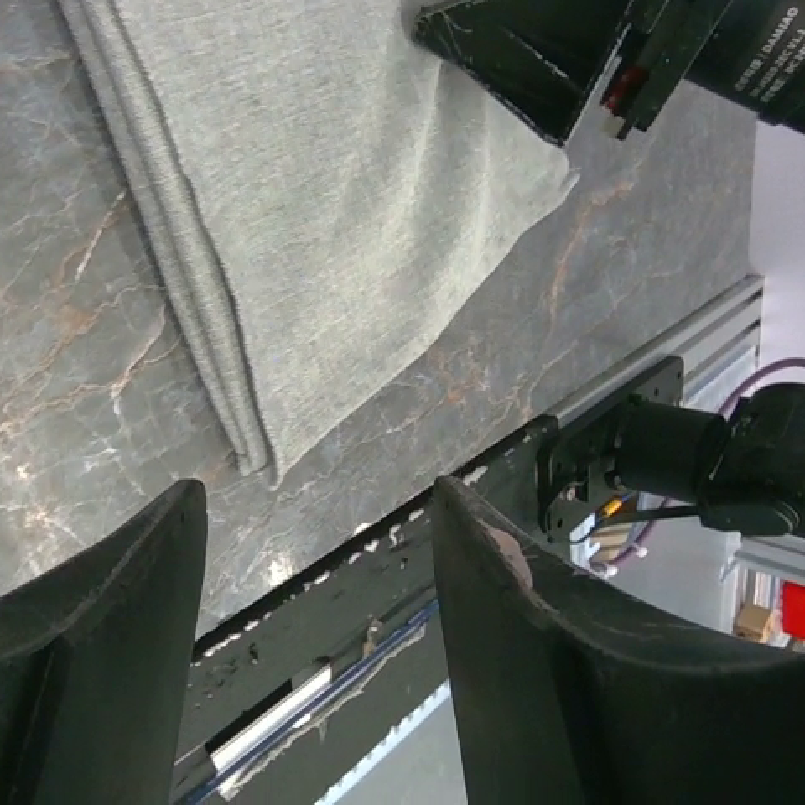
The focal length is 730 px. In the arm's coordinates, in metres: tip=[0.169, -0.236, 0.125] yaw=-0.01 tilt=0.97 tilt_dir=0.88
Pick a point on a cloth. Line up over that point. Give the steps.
Cloth: pixel (346, 183)
Going straight down, the gripper lands at: (69, 414)
Offset right in the picture ≈ 0.122 m
Offset up in the picture ≈ 0.080 m
Picture right, in the arm's axes = (cos(yaw), sin(yaw)) = (cos(-0.01), sin(-0.01)) = (1.000, -0.010)
Picture up, in the arm's axes = (-sin(yaw), cos(yaw)) = (0.010, 1.000)
Move = offset right × picture right + offset up × picture up = 0.122 × (1.000, -0.010) + 0.080 × (0.010, 1.000) = (0.123, 0.079) m
New position = tip + move = (0.169, -0.236) + (0.123, 0.079) = (0.292, -0.157) m
Distance to move = √(0.123² + 0.079²) = 0.146 m
Lined up before the move (within 0.02 m)? 0.146 ≥ 0.02, so no
